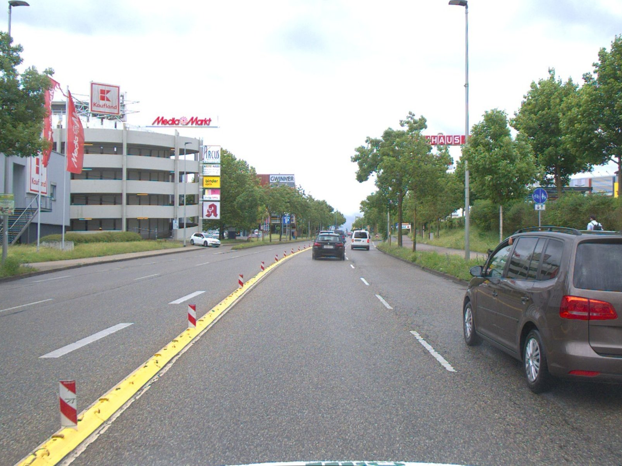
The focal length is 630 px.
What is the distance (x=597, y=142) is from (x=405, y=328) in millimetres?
32784

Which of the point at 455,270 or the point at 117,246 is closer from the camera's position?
the point at 455,270

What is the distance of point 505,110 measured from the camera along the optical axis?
66.4 ft

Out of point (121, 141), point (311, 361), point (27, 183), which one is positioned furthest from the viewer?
point (121, 141)

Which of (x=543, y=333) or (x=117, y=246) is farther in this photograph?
(x=117, y=246)

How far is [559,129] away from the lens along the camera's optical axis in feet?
154

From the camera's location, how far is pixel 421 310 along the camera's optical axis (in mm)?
12906

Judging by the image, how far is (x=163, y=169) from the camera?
79471 millimetres

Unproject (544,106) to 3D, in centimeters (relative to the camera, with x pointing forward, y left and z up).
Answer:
(4754, -1778, 920)

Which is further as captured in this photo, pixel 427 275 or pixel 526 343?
pixel 427 275

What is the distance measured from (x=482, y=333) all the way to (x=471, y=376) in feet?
5.04

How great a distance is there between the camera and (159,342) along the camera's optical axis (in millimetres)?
9254

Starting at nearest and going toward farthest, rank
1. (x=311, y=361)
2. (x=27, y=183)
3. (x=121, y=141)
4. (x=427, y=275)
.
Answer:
(x=311, y=361) → (x=427, y=275) → (x=27, y=183) → (x=121, y=141)

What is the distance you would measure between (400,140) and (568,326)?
138 ft

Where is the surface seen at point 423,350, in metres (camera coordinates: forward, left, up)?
(8.35, -1.50, -1.49)

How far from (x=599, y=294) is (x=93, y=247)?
4437 centimetres

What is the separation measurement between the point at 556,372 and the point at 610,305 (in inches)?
36.5

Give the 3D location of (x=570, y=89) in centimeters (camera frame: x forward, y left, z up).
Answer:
(4794, -1998, 1051)

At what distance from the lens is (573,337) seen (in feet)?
17.6

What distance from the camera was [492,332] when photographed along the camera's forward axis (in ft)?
26.0

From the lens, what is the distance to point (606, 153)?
39.2m

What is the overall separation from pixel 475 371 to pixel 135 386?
12.1 ft

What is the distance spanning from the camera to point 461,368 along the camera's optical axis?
23.8 feet
